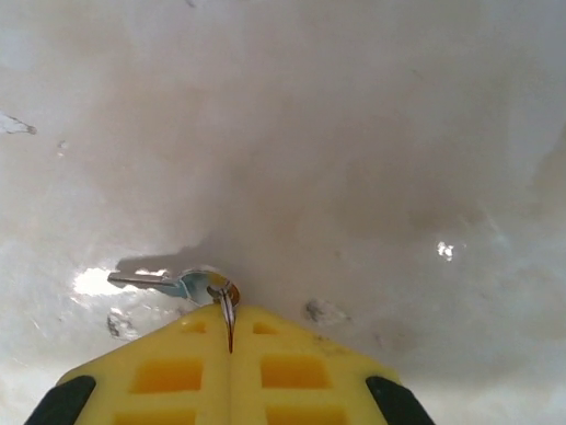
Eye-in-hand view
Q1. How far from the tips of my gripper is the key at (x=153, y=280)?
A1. Approximately 21 mm

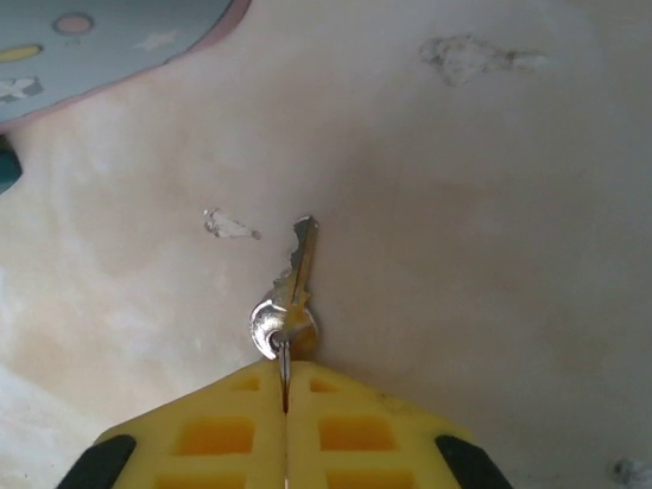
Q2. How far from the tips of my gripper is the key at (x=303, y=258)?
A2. Approximately 27 mm

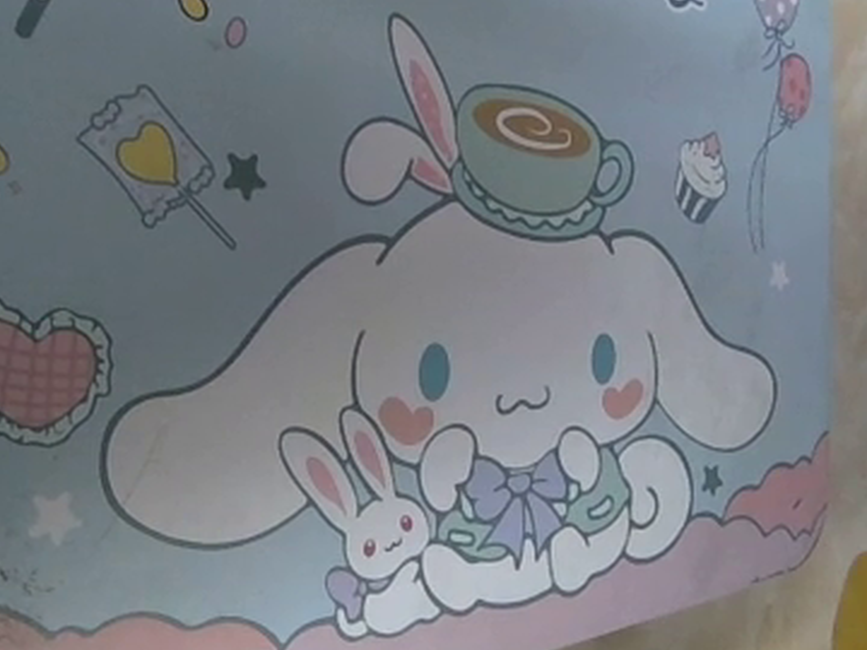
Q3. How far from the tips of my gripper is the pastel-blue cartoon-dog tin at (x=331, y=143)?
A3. Approximately 59 mm

